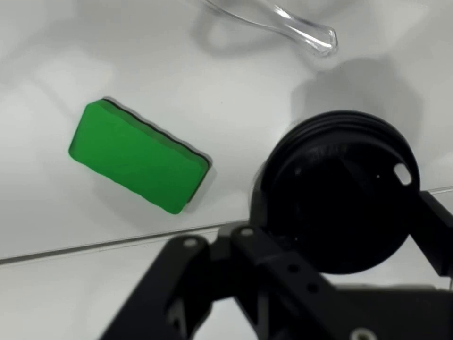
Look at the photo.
[request] Confirm or deny: the green eraser is wider than 40 millimeters. (yes/no)
[reply] yes
[request] The green eraser — how long is it?
[reply] 107 millimeters
